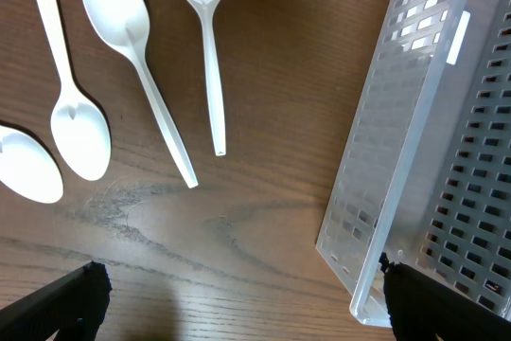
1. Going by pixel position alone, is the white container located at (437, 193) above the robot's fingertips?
yes
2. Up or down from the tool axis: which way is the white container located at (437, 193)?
down
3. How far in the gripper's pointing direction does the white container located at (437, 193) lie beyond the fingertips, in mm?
180
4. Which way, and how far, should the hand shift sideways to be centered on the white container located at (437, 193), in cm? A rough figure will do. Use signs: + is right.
18
